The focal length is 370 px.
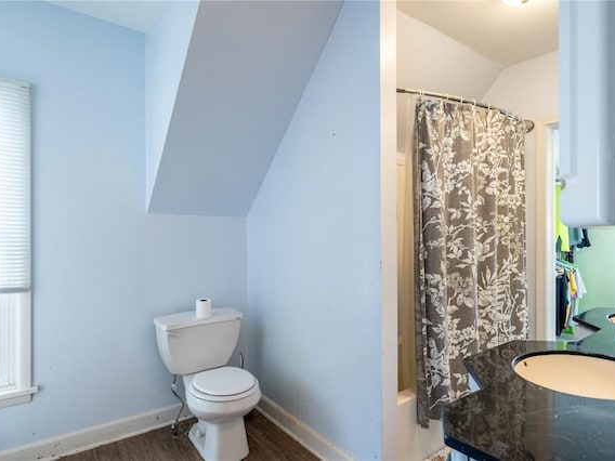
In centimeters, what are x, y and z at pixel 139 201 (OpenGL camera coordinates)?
(-101, 17, -224)

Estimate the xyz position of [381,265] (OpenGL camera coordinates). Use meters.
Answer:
(0.33, -0.16, -1.61)

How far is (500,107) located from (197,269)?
2.40 meters

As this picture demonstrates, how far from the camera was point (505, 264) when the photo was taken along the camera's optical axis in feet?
6.97

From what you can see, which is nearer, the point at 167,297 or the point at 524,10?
the point at 524,10

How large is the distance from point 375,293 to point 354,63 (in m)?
1.08

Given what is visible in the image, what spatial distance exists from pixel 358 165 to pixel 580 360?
1.11 metres

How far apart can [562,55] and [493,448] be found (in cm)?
62

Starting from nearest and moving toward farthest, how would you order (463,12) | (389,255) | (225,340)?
(389,255)
(463,12)
(225,340)

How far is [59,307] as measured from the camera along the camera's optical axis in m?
2.00

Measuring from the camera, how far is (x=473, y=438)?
0.65 metres

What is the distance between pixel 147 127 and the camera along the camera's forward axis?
2.24 meters

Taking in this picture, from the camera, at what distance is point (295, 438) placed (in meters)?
2.11

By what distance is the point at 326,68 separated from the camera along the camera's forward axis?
1905 mm

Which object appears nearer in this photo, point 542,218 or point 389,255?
point 389,255

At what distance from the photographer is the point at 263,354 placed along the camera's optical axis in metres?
2.49

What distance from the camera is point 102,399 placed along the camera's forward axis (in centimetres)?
211

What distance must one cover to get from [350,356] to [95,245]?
1.54m

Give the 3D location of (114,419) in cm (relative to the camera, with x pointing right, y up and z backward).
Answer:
(-111, -109, -214)

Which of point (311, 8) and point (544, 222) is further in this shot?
point (544, 222)

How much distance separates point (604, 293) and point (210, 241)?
9.97ft

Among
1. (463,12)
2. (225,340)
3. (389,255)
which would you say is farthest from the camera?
(225,340)

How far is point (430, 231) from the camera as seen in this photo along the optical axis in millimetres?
1814
